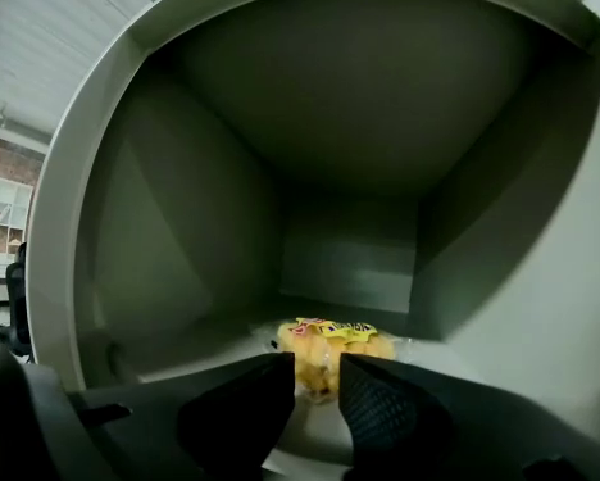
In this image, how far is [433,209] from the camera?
0.281m

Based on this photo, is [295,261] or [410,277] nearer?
[410,277]

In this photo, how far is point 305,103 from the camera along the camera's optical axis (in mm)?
165

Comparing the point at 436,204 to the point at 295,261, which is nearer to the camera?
the point at 436,204

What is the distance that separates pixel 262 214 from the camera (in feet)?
1.088

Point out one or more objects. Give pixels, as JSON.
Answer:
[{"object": "packet", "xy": [342, 341]}]

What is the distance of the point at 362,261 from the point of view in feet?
1.277

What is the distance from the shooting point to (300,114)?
0.184 m

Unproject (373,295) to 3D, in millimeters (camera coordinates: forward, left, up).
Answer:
(375, -154, -115)

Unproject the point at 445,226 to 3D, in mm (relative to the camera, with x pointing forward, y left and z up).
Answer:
(232, -205, 24)

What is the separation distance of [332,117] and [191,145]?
14.3 centimetres

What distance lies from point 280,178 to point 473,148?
0.315 metres

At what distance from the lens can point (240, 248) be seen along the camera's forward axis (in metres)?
0.277

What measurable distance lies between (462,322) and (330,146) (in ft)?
0.857

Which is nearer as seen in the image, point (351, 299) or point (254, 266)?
point (254, 266)

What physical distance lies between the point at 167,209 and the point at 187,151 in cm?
6.0

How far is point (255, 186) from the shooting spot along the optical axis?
0.989ft

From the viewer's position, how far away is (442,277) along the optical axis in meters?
0.221
